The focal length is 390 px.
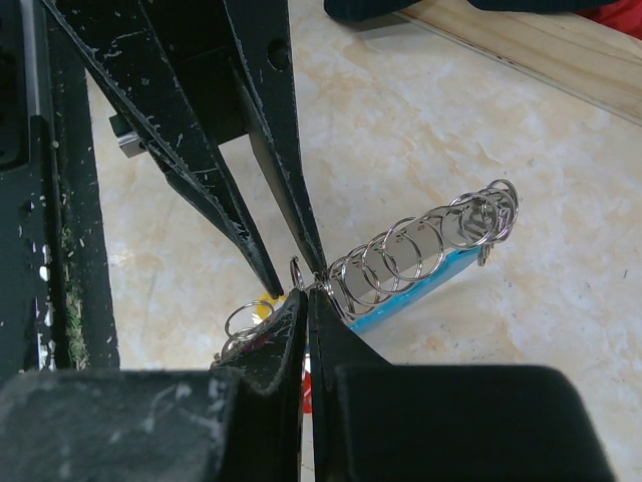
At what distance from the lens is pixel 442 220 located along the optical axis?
152 mm

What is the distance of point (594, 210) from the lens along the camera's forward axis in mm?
298

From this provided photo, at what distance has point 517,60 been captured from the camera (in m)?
0.338

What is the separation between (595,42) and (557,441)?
36.4 centimetres

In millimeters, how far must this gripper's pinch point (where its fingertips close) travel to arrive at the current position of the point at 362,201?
167

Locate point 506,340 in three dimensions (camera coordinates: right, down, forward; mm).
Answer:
(126, 66, 266)

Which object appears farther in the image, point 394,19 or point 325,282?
point 394,19

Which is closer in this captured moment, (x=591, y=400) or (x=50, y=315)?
(x=591, y=400)

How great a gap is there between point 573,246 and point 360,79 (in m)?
0.218

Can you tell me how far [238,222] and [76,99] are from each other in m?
0.314

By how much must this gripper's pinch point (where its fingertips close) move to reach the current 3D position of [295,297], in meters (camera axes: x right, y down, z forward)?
(-0.005, -0.002, -0.017)

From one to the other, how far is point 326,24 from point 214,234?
0.746ft

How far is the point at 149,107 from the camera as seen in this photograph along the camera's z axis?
116 mm

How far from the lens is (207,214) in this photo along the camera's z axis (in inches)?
6.71

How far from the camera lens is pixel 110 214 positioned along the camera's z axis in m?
0.302

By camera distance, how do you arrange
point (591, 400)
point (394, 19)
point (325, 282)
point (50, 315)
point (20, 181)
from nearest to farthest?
point (325, 282) < point (591, 400) < point (50, 315) < point (20, 181) < point (394, 19)

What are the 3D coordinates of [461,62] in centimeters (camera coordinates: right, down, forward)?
(12.6, -16.2, 34.9)

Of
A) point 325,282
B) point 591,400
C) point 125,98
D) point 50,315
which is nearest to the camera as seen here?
point 125,98

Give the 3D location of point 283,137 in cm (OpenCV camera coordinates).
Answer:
(-1.3, -3.6, 13.2)

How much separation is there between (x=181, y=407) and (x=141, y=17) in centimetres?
11.0

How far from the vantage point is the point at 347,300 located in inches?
5.61

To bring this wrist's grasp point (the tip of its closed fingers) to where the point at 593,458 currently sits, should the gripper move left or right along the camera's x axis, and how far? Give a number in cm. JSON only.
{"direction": "right", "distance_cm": 2.5}

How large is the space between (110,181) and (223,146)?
0.094 meters

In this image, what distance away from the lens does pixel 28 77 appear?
0.347m

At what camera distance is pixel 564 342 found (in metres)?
0.265

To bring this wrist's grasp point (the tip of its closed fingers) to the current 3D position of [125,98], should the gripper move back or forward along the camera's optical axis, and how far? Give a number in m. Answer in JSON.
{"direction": "back", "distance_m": 0.037}

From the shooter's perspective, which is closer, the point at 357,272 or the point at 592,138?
the point at 357,272
